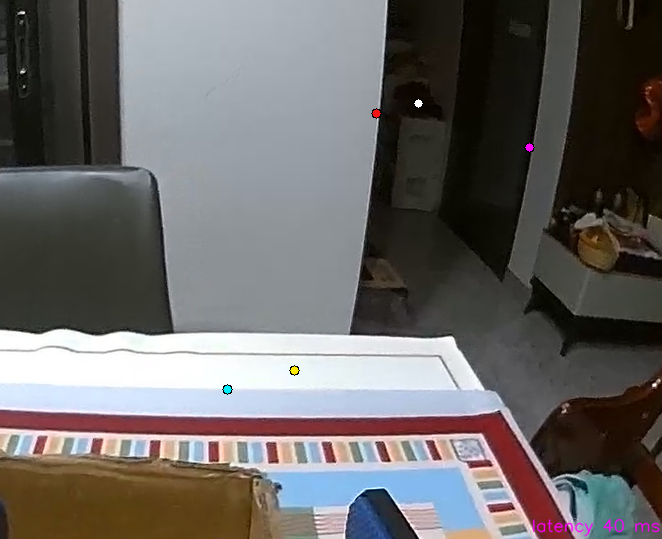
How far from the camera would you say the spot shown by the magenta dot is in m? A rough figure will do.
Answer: About 2.5m.
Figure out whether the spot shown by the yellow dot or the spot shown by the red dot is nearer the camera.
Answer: The spot shown by the yellow dot.
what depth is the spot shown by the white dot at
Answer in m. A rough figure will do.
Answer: About 3.4m.
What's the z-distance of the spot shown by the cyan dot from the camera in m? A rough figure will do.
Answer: About 0.5m.
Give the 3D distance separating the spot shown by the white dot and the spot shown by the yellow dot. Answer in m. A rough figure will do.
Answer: About 3.2m.
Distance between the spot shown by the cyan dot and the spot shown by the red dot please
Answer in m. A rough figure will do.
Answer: About 0.9m.
